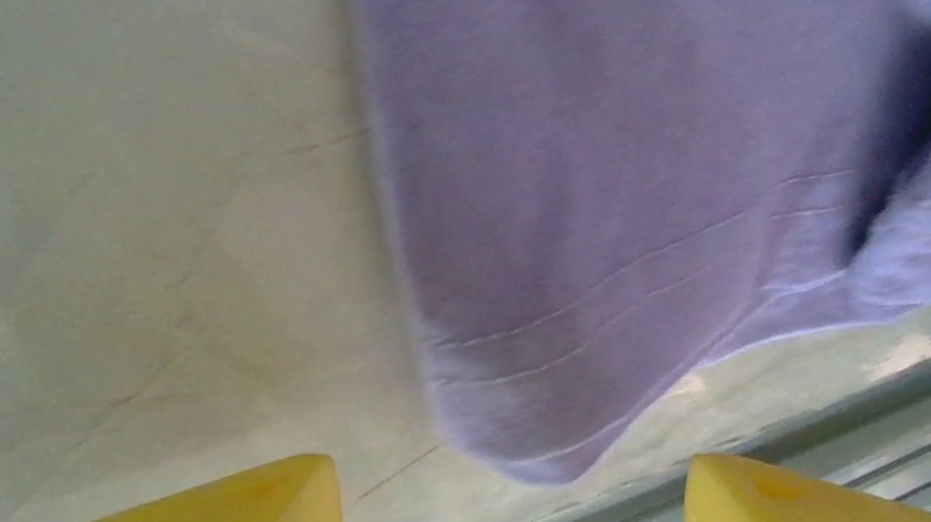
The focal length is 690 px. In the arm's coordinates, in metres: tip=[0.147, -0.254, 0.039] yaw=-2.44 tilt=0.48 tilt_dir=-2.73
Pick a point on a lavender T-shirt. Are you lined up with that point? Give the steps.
Lavender T-shirt: pixel (657, 107)
Where the gripper would land: (470, 419)
Gap right in the image ≈ 0.033 m
Gap up in the image ≈ 0.041 m
Image right, in the arm's axes = (cos(yaw), sin(yaw)) = (cos(-2.44), sin(-2.44)) = (-0.764, -0.645)
Image up, in the arm's axes = (-sin(yaw), cos(yaw)) = (0.645, -0.764)
Move = gap right × image right + gap up × image up = 0.033 × (-0.764, -0.645) + 0.041 × (0.645, -0.764) = (0.001, -0.053) m
Target = tip + move = (0.147, -0.254) + (0.001, -0.053) = (0.148, -0.307) m
Length of the move = √(0.001² + (-0.053)²) = 0.053 m
Lined up (within 0.02 m)? 0.053 ≥ 0.02, so no
